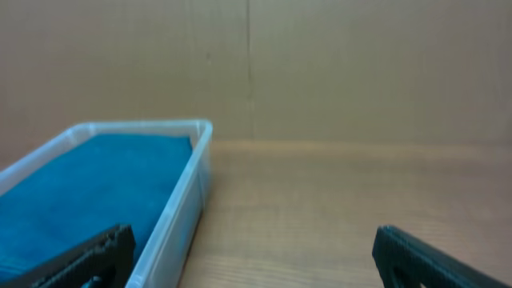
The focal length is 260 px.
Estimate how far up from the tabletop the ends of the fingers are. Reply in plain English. The tips are 25 centimetres up.
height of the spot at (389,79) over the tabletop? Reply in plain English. It's 15 centimetres up.
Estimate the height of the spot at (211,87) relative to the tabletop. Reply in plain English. It's 14 centimetres up.
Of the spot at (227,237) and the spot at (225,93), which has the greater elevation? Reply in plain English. It's the spot at (225,93).
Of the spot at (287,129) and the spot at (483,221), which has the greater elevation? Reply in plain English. The spot at (287,129) is higher.
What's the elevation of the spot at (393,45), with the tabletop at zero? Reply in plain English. It's 23 centimetres up.
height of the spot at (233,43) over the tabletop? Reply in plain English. Its height is 24 centimetres.
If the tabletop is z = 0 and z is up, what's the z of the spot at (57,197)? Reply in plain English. It's 12 centimetres up.
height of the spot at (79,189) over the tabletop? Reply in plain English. Its height is 12 centimetres.
